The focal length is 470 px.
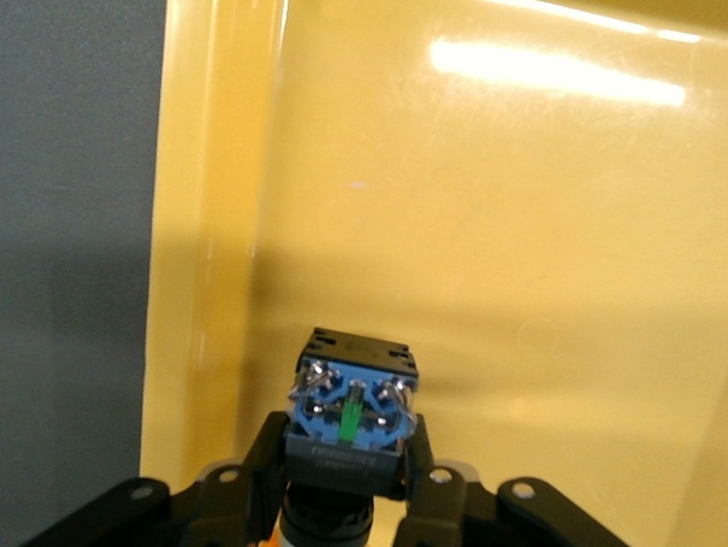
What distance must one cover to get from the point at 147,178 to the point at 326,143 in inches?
2.56

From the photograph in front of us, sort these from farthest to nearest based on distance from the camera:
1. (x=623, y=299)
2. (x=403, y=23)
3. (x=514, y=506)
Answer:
1. (x=623, y=299)
2. (x=403, y=23)
3. (x=514, y=506)

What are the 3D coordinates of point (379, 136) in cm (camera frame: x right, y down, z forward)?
(0.5, -4.7, 16.0)

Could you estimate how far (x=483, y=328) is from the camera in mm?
175

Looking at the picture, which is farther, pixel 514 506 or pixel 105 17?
pixel 105 17

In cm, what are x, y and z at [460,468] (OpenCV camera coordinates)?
(2.7, 5.4, 12.8)

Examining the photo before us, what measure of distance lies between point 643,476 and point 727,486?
36mm

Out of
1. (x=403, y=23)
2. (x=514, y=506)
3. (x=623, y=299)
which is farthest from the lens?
(x=623, y=299)

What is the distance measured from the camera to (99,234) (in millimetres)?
169

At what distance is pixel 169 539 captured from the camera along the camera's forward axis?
0.104 metres

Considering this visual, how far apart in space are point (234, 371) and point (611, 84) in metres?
0.167

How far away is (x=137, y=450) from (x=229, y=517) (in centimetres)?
11.6

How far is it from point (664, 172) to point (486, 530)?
0.136m

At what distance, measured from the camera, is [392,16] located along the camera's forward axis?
15.2cm

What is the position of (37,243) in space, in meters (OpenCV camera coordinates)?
(-0.120, -0.011, 0.170)

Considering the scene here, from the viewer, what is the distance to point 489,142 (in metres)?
0.161

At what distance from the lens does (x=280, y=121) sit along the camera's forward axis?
157 mm

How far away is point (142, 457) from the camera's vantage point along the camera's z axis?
0.507 ft

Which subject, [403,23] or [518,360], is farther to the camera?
[518,360]

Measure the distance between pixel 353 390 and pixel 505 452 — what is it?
89 mm

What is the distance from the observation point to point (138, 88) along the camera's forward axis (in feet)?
0.520

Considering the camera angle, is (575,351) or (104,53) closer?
(104,53)

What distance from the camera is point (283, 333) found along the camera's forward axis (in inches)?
6.88
